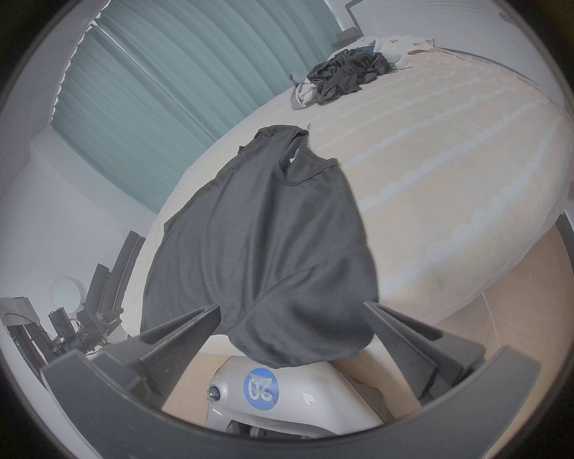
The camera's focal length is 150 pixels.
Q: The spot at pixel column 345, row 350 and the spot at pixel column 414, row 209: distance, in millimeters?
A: 135
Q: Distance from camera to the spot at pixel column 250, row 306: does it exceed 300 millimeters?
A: No
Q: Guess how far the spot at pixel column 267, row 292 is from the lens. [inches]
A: 5.9
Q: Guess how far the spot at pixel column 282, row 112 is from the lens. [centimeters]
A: 53.2
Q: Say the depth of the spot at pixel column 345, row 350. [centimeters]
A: 9.5
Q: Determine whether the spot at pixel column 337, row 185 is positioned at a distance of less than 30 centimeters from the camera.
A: Yes
